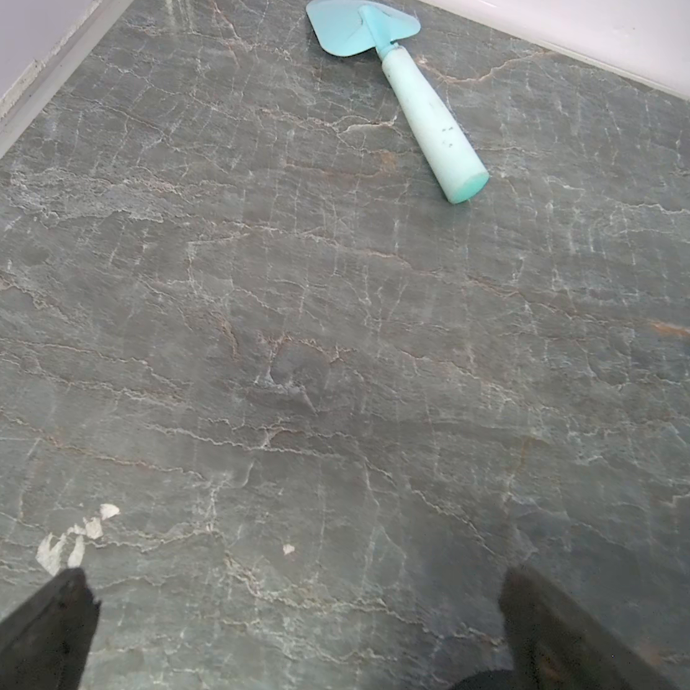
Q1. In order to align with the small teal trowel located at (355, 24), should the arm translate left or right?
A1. Right.

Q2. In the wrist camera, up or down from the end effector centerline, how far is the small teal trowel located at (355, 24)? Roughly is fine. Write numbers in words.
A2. Up: fifteen centimetres.

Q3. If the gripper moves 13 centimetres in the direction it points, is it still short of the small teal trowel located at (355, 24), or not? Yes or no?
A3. Yes.

